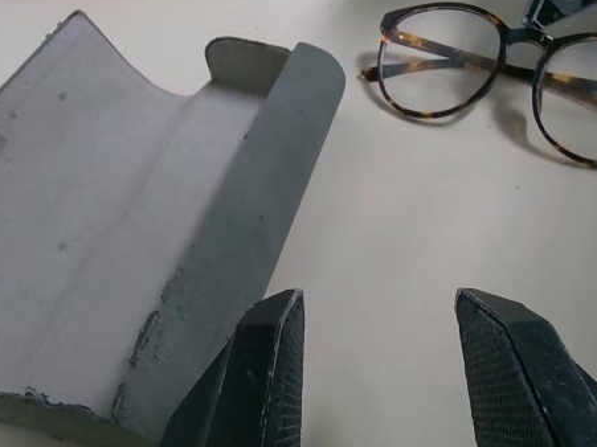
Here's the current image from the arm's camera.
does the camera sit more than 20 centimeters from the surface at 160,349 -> No
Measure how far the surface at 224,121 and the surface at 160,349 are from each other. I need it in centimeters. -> Around 12.2 centimeters
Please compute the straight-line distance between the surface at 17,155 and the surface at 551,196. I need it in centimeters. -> Around 18.5 centimeters
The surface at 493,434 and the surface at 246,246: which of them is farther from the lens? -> The surface at 246,246
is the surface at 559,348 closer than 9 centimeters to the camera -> Yes
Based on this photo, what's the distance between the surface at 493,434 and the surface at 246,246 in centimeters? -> Around 8.9 centimeters
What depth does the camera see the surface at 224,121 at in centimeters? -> Around 22.1 centimeters
